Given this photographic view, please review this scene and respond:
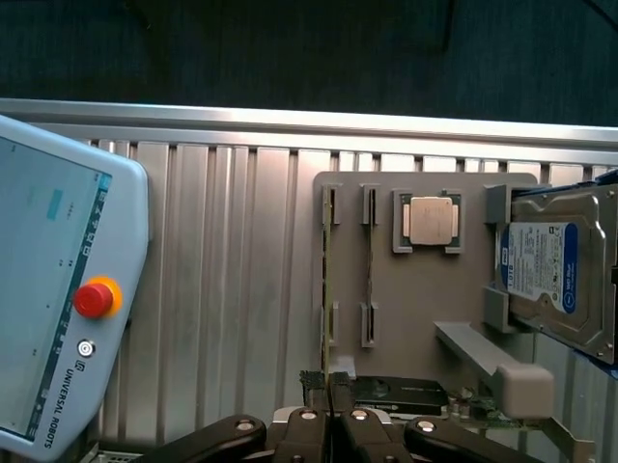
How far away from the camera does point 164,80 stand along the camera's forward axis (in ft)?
3.973

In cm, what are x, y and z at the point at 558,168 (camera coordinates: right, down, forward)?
(23.9, -6.5, 35.9)

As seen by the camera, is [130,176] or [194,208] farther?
[194,208]

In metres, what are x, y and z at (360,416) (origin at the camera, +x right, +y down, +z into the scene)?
(0.013, 0.046, 0.096)

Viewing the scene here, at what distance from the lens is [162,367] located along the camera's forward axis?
378 millimetres

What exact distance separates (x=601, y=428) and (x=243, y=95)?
1.159m

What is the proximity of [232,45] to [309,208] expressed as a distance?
41.30 inches

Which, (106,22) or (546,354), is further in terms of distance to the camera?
(106,22)

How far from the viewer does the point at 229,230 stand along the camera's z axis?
0.373 m

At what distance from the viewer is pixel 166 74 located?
121.1 cm

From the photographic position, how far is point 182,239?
1.227 ft

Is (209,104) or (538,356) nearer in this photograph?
(538,356)

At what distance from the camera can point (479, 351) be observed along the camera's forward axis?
0.283 metres

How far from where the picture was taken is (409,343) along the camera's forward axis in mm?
359

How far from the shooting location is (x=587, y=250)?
22.8 centimetres

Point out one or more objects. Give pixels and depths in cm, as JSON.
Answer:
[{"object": "hard drive", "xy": [550, 270], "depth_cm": 26.2}]

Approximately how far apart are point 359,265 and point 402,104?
0.970 meters

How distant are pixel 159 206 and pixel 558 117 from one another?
50.45 inches
